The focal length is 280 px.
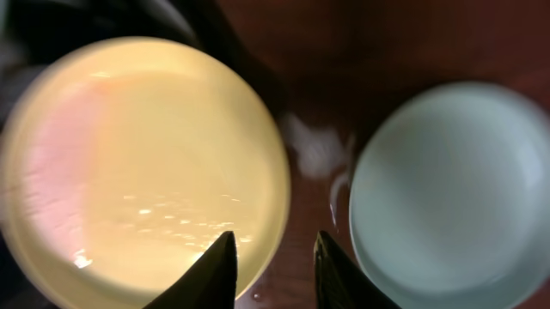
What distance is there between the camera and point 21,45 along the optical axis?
0.188 m

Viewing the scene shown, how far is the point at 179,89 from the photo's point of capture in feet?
0.645

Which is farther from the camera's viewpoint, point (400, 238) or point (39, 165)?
point (400, 238)

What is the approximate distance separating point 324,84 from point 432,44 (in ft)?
0.311

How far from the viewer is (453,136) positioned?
225 millimetres

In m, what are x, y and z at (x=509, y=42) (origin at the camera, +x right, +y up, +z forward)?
(0.195, 0.091, 0.227)

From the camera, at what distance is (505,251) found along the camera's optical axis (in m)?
0.235

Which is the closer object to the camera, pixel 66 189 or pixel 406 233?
pixel 66 189

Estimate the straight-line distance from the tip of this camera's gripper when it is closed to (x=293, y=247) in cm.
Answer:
13.0

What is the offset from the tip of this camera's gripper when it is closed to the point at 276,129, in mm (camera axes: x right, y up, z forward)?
(3, 53, 115)

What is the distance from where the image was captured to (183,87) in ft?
0.645

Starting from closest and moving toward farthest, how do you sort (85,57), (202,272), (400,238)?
(202,272) < (85,57) < (400,238)

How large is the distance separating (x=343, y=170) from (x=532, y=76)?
0.588ft

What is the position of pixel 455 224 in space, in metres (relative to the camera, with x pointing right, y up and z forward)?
(0.152, -0.059, 0.230)

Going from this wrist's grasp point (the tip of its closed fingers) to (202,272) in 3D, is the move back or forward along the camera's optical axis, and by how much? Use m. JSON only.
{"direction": "back", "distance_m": 0.029}

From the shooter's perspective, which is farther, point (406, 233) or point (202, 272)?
point (406, 233)

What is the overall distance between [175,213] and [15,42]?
0.159m

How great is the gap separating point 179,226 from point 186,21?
148 millimetres

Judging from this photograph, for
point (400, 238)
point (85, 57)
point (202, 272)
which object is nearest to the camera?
point (202, 272)

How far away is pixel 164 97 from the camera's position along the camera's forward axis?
0.197 metres

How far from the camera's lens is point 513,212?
0.234 meters

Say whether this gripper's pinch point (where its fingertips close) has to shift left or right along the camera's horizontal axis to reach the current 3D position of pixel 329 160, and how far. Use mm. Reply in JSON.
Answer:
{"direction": "right", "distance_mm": 44}

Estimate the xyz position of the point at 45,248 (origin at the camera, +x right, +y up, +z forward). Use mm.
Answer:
(-159, -67, 194)

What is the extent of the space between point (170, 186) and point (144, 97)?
0.216 feet

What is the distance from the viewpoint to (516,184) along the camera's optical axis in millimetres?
233

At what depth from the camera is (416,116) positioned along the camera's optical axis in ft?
0.720

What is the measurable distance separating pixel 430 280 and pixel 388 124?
5.32 inches
